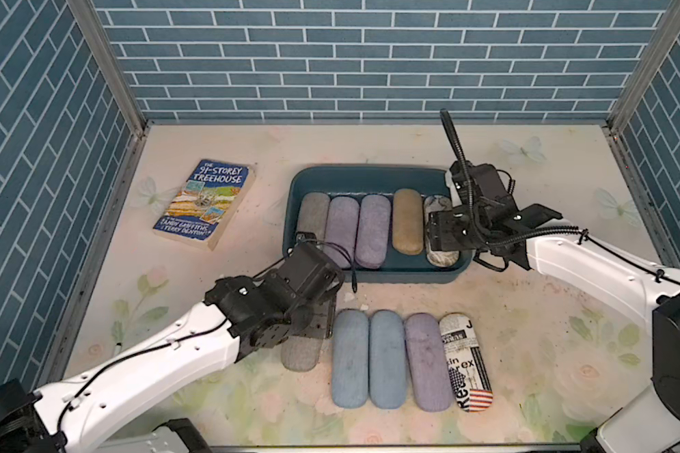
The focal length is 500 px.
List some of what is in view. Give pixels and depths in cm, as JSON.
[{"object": "world map glasses case", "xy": [441, 258], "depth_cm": 96.6}, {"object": "tan fabric glasses case", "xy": [407, 203], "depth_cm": 105.3}, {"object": "lower lilac glasses case", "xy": [433, 387], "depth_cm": 81.1}, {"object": "newspaper flag print glasses case", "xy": [467, 373], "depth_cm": 82.6}, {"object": "blue paperback book", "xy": [204, 207], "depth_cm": 104.3}]
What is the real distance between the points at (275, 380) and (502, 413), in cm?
38.0
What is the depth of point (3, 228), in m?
0.797
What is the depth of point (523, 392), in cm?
84.1
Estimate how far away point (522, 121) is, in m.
1.268
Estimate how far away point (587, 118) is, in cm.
127.8
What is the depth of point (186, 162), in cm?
113.8
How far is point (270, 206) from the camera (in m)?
1.082
